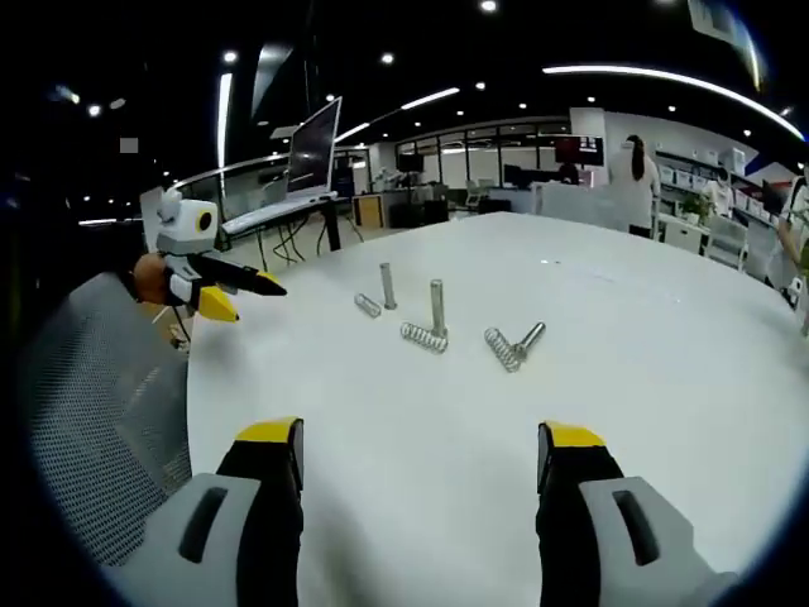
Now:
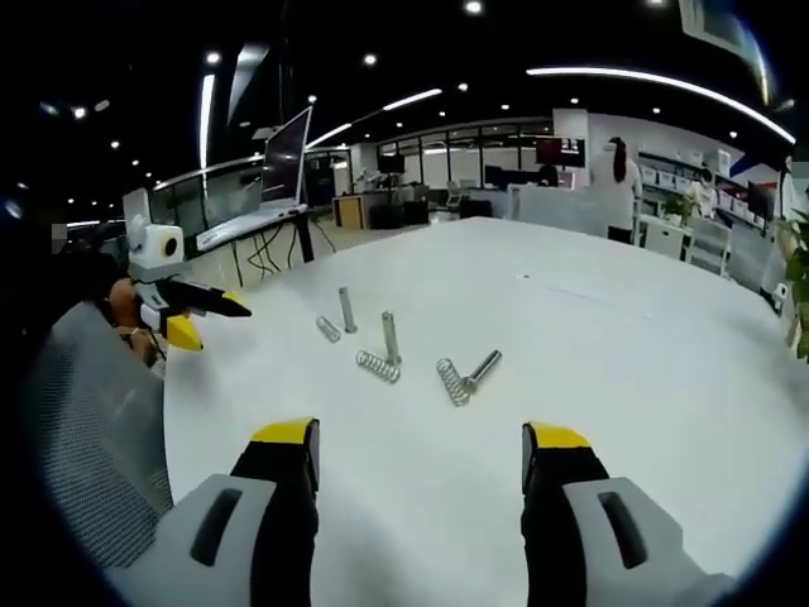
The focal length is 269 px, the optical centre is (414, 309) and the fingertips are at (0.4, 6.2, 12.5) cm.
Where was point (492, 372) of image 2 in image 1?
[539, 340]
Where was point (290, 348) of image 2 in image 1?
[326, 324]
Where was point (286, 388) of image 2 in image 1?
[321, 365]
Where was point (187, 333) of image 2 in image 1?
[222, 303]
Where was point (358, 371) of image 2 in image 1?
[402, 342]
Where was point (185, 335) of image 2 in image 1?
[219, 306]
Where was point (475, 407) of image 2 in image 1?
[526, 373]
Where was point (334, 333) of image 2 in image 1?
[374, 308]
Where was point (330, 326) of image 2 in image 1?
[370, 303]
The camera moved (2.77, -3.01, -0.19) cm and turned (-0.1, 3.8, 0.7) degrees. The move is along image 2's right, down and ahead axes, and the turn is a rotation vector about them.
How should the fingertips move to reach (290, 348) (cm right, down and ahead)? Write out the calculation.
In image 1: (326, 324)
Lens distortion: too large to triangulate
Depth ≈ 30.7 cm
Right of the camera ≈ -15.5 cm
Down from the camera ≈ 4.8 cm
From the fingertips = (right, down, depth) - fingertips = (-15.5, 4.8, 30.7) - (0.4, 6.2, 12.5) = (-15.9, -1.4, 18.2) cm
If I closed now, would that point be between the fingertips? no
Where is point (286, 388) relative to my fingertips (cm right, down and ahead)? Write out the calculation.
In image 1: (321, 365)
Lens distortion: too large to triangulate
Depth ≈ 24.3 cm
Right of the camera ≈ -13.1 cm
Down from the camera ≈ 8.1 cm
From the fingertips = (right, down, depth) - fingertips = (-13.1, 8.1, 24.3) - (0.4, 6.2, 12.5) = (-13.5, 1.9, 11.8) cm
If I closed now, would that point be between the fingertips? no
